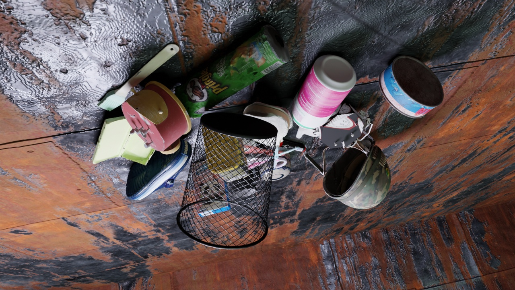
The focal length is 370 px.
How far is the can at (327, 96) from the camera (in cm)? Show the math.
Opposite edges: (342, 57), (303, 128)
True size across the view ≈ 16.7 cm
Apparent size = √((342 - 303)² + (128 - 57)²) = 81 px
Depth = focal length × true size / apparent size = 370 × 16.7 / 81 = 76.3 cm
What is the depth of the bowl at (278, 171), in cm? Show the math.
Opposite edges: (260, 175), (290, 160)
True size across the view ≈ 10.2 cm
Apparent size = √((290 - 260)² + (175 - 160)²) = 34 px
Depth = focal length × true size / apparent size = 370 × 10.2 / 34 = 111.0 cm
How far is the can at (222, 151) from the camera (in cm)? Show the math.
Opposite edges: (203, 127), (247, 175)
True size across the view ≈ 15.3 cm
Apparent size = √((247 - 203)² + (175 - 127)²) = 65 px
Depth = focal length × true size / apparent size = 370 × 15.3 / 65 = 87.1 cm
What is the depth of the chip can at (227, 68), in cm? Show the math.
Opposite edges: (183, 105), (282, 39)
True size across the view ≈ 21.2 cm
Apparent size = √((282 - 183)² + (105 - 39)²) = 119 px
Depth = focal length × true size / apparent size = 370 × 21.2 / 119 = 65.9 cm
